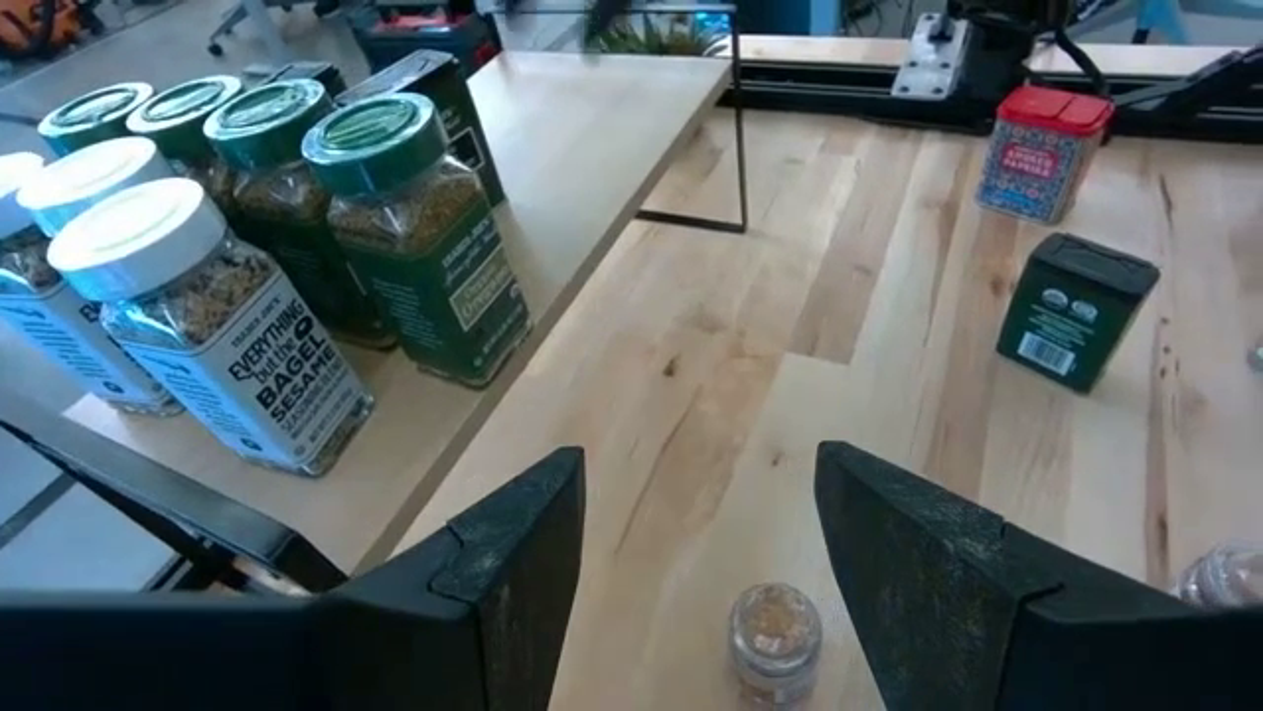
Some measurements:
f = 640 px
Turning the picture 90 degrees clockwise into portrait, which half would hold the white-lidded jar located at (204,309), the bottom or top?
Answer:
top
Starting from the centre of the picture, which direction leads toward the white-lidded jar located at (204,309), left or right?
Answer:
left
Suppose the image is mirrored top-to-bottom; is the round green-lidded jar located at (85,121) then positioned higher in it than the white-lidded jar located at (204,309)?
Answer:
no
